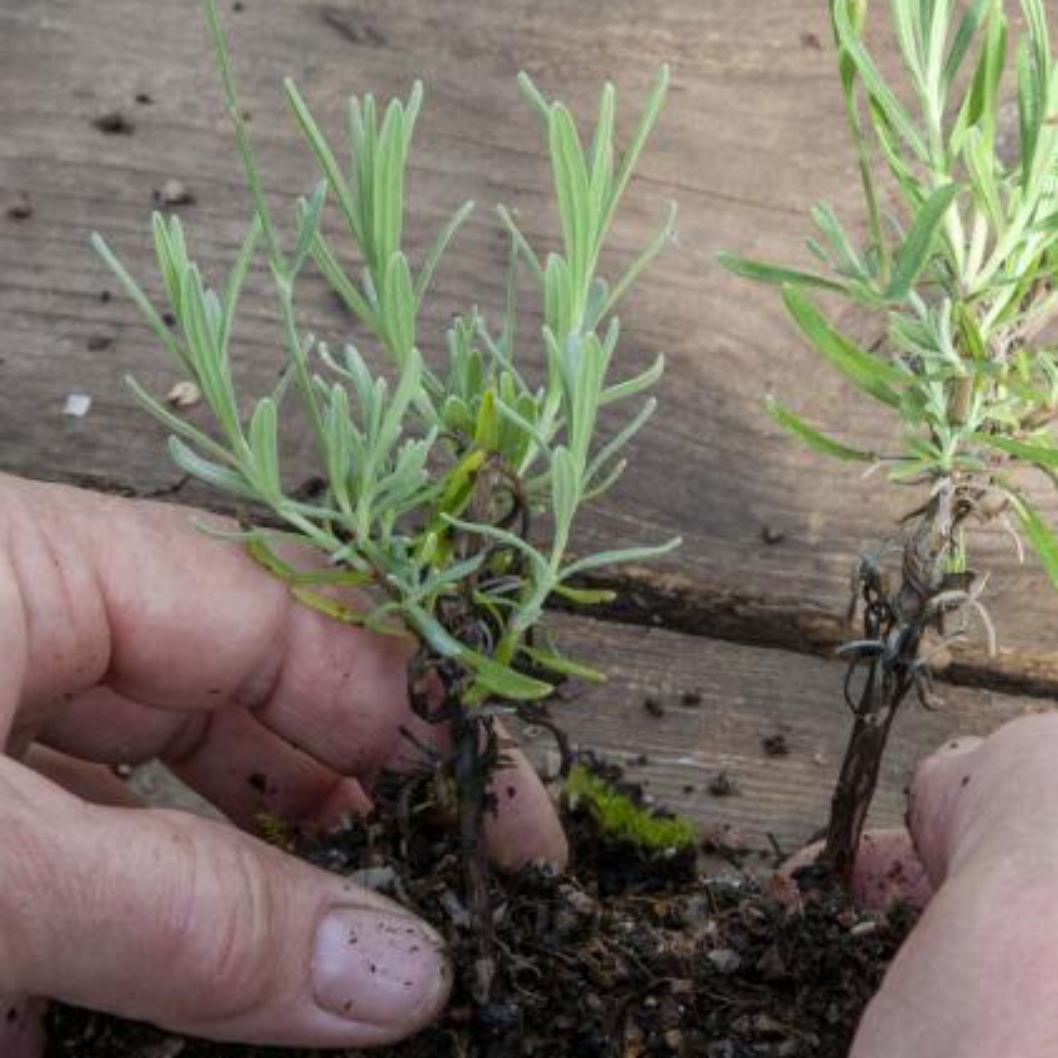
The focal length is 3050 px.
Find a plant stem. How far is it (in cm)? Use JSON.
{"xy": [893, 664], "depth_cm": 43.7}
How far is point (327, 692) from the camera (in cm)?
46.8
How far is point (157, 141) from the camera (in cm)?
56.2
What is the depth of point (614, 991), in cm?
44.4
